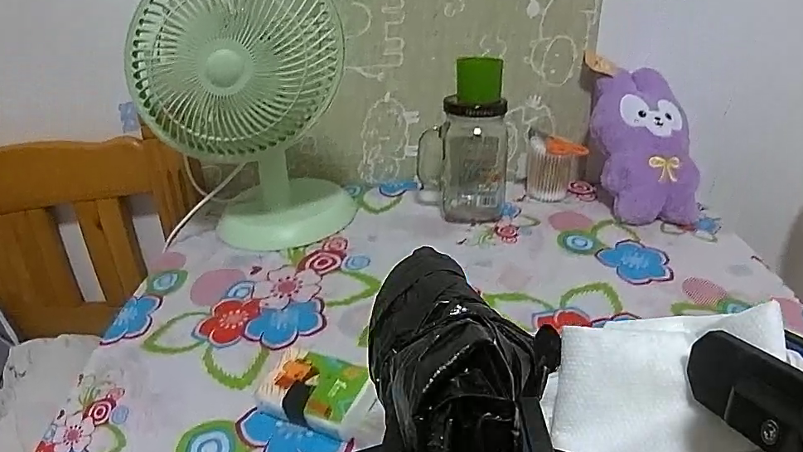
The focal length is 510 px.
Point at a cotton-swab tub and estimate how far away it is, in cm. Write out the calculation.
Pixel: (552, 170)
Edges: (528, 163), (577, 176)
Span in pixels = √((577 − 528)² + (176 − 163)²) = 51 px
Real span ≈ 6.7 cm
Distance from the camera = focal length × real span / span in pixels = 510 × 6.7 / 51 = 67.0 cm
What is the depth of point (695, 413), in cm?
11.8
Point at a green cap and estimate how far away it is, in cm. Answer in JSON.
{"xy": [480, 80], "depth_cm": 52.2}
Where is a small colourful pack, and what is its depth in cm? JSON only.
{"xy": [314, 390], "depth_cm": 32.6}
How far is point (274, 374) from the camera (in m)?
0.339
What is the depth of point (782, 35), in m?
0.627
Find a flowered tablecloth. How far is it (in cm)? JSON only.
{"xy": [631, 269], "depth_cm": 51.6}
